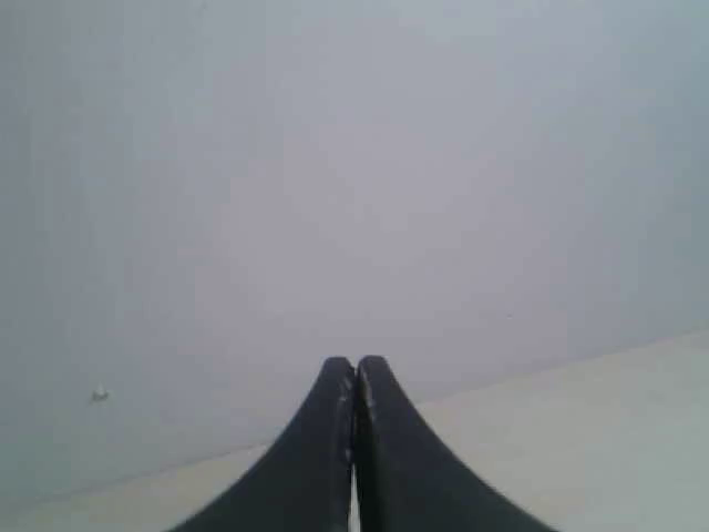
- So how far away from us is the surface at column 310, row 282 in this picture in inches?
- 27.0 inches
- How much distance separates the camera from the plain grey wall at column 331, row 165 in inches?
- 25.8 inches
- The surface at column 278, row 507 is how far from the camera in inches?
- 2.6 inches
